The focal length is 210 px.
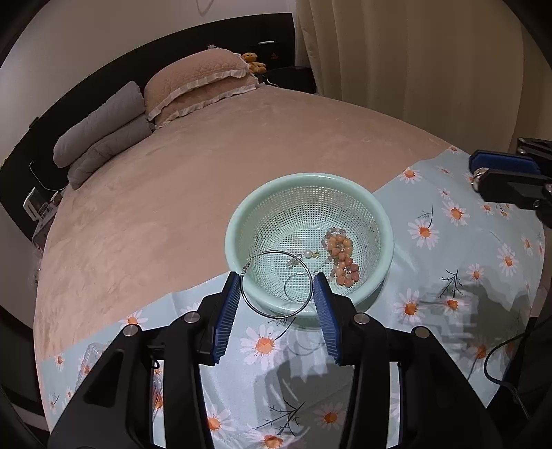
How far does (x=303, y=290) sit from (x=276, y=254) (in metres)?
0.073

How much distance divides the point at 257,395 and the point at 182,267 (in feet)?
0.766

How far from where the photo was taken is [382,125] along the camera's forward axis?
573 millimetres

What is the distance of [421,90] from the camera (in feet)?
2.467

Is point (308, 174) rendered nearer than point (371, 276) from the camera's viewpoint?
No

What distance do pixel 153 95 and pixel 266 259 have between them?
119.0 cm

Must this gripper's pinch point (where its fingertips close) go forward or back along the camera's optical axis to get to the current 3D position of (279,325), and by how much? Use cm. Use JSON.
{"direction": "forward", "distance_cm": 12.2}

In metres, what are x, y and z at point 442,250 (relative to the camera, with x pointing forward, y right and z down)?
(0.268, 0.275, 0.043)

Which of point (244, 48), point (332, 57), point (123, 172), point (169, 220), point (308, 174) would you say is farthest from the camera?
point (244, 48)

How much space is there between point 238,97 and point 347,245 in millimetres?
1059

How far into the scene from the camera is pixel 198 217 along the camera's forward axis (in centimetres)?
40.6

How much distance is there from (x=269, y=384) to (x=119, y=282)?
0.335 m

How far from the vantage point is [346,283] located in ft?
0.892

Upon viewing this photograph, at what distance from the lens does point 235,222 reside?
0.277 m

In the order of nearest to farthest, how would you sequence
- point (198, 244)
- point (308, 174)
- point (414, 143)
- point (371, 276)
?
point (371, 276)
point (308, 174)
point (198, 244)
point (414, 143)

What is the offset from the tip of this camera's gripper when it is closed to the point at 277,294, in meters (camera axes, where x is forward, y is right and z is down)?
(0.149, 0.004, 0.059)

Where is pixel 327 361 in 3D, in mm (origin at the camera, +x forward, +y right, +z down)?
(213, 63, 165)

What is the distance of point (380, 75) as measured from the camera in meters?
0.921

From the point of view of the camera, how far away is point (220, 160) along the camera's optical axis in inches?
21.45

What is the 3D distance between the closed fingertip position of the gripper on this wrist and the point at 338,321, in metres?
0.059

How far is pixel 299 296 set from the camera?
0.904 feet

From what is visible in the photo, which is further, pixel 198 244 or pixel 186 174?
pixel 186 174

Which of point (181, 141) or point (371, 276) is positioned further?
point (181, 141)

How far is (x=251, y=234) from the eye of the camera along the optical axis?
30.8 cm

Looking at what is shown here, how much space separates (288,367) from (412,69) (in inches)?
51.77

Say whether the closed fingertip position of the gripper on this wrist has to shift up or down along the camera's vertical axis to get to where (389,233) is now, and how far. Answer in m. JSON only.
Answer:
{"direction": "up", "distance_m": 0.024}

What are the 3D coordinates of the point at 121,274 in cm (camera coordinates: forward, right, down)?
(34.0, -31.0, 10.0)
